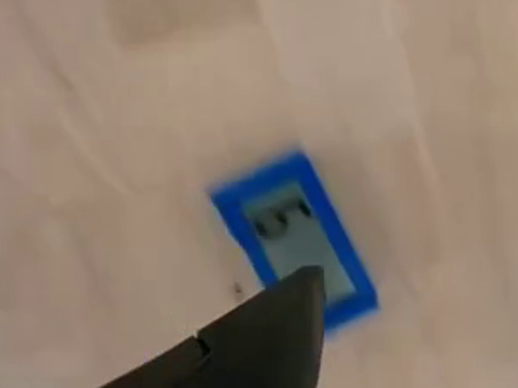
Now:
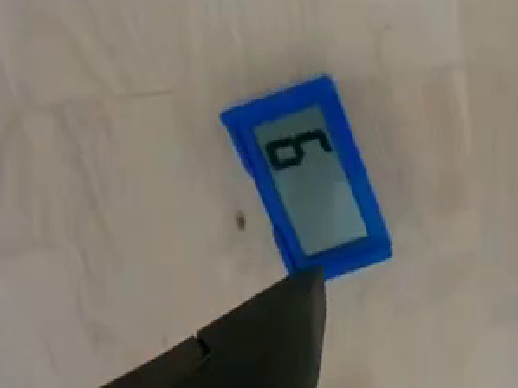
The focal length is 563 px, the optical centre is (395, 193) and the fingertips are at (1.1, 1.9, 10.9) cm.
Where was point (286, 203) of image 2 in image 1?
[276, 268]
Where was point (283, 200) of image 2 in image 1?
[273, 265]
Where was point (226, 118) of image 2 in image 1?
[216, 200]
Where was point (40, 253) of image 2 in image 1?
[56, 346]
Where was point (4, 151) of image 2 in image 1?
[19, 254]
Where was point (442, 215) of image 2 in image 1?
[423, 266]
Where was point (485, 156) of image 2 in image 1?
[454, 206]
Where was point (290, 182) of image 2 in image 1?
[277, 249]
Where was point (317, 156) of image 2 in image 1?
[300, 222]
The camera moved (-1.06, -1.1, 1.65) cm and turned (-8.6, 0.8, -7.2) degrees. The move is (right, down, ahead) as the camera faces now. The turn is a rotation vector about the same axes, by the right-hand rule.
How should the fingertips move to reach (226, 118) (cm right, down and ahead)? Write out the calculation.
Match in image 1: (216, 200)
Lens distortion: small
Without the rotation = (216, 200) rotated by (8.6, -0.8, 7.2) degrees = (211, 92)
Parallax in y = 92 - 118 = -26 px
Pixels from centre = 92 - 193 = -101 px
Depth = (focal length * move down - pixels from centre * move ahead) / parallax = (563 * (-1.1) - (-101) * 1.65) / (-26) = (-619.3 - (-166.65)) / (-26) = -452.65 / (-26) = 17.4 cm
Right of the camera = (x - centre x) * depth / focal length = (226 - 395) * 17.4 / 563 = -5.2 cm
Down from the camera = (y - centre y) * depth / focal length = (118 - 193) * 17.4 / 563 = -2.3 cm
Offset = (right, down, depth) - fingertips = (-5.2, -2.3, 17.4) - (1.1, 1.9, 10.9) = (-6.3, -4.2, 6.5) cm
If I closed now, would that point be between the fingertips? no
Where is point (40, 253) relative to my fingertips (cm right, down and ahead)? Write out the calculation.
Match in image 1: (56, 346)
Lens distortion: small
Without the rotation = (56, 346) rotated by (8.6, -0.8, 7.2) degrees = (42, 216)
Parallax in y = 216 - 253 = -37 px
Pixels from centre = 216 - 193 = 23 px
Depth = (focal length * move down - pixels from centre * move ahead) / parallax = (563 * (-1.1) - 23 * 1.65) / (-37) = (-619.3 - 37.95) / (-37) = -657.25 / (-37) = 17.8 cm
Right of the camera ~ -11.4 cm
Down from the camera ~ 1.9 cm
Offset = (right, down, depth) - fingertips = (-11.4, 1.9, 17.8) - (1.1, 1.9, 10.9) = (-12.5, 0.0, 6.9) cm
If I closed now, would that point be between the fingertips? no
